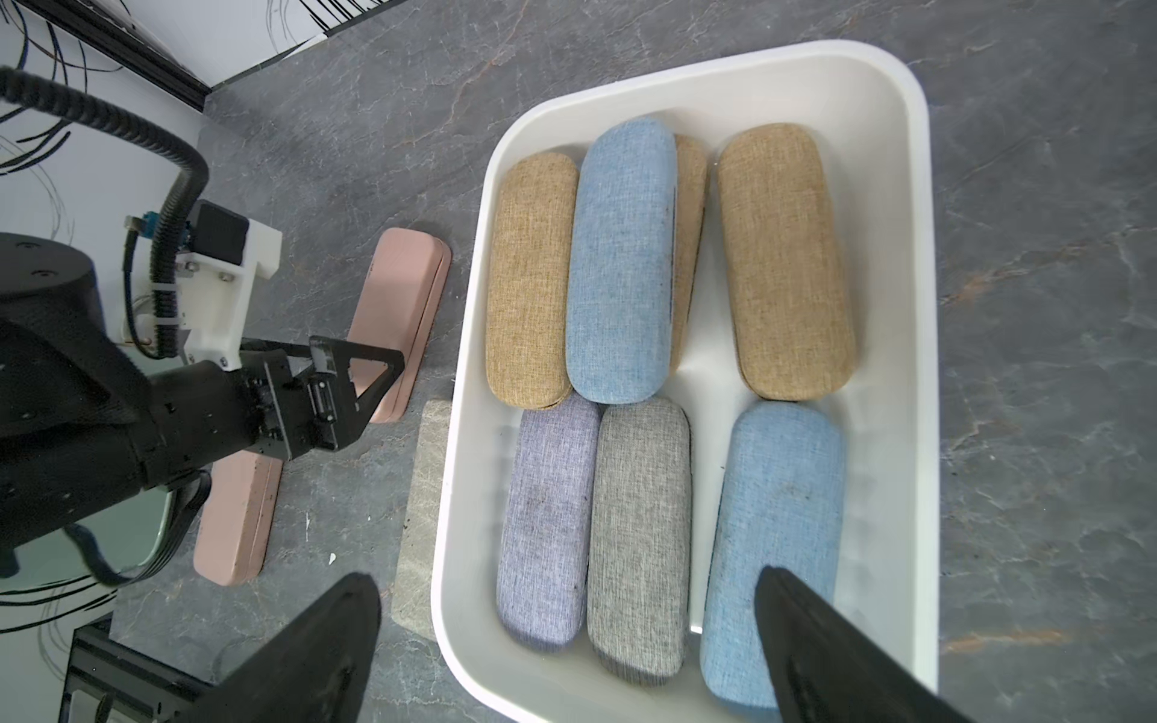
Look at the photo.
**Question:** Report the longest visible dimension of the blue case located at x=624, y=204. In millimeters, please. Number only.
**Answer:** 155

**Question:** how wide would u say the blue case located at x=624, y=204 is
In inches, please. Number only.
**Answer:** 2.3

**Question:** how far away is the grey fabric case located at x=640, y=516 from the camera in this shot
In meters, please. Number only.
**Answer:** 0.239

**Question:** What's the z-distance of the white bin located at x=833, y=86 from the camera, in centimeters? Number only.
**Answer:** 22.2

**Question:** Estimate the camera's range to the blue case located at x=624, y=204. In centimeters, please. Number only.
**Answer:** 22.9

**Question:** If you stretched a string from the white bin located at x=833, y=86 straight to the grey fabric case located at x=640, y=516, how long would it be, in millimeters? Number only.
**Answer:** 249

